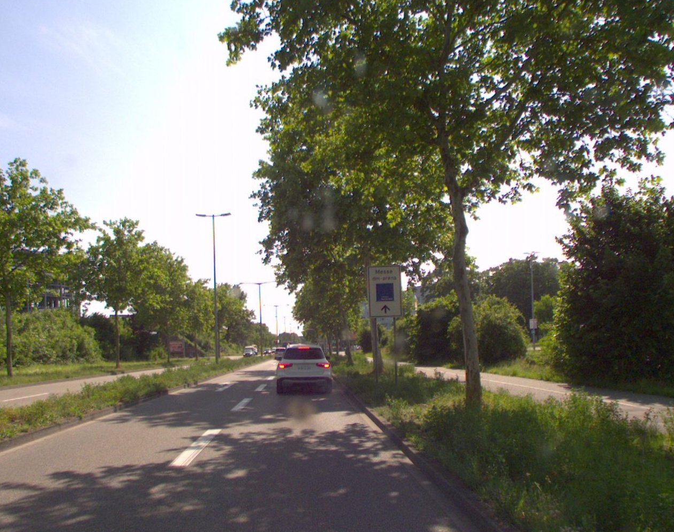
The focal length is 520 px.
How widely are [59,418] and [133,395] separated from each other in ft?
14.1

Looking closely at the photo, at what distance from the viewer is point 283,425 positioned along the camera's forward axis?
380 inches

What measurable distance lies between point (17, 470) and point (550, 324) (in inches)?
765

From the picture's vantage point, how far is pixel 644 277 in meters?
16.8

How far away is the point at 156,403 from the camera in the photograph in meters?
14.0

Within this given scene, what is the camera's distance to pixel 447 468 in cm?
546

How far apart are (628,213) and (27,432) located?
17.9m

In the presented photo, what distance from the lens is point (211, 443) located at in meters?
7.86

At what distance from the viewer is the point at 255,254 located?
23.9m

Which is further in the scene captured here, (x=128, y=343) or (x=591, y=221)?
(x=128, y=343)

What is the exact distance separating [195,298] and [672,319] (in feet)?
147

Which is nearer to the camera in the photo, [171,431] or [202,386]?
[171,431]

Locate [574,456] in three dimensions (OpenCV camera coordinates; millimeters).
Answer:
(2694, 2177, 5965)

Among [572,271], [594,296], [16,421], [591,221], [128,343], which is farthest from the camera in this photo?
[128,343]

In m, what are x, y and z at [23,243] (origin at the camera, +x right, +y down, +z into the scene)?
(-15.17, -1.06, 24.20)

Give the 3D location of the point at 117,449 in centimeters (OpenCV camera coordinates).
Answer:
(-334, 273, 730)

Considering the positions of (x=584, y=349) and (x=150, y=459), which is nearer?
(x=150, y=459)

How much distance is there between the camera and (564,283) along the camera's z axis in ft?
62.8

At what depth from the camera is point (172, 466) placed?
20.3 ft

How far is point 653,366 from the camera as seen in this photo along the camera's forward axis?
17.6 metres

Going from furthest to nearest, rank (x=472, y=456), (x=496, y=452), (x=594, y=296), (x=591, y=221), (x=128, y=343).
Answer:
(x=128, y=343) > (x=591, y=221) > (x=594, y=296) > (x=472, y=456) > (x=496, y=452)

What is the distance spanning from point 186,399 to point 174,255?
133ft

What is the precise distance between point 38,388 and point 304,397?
13.4 m
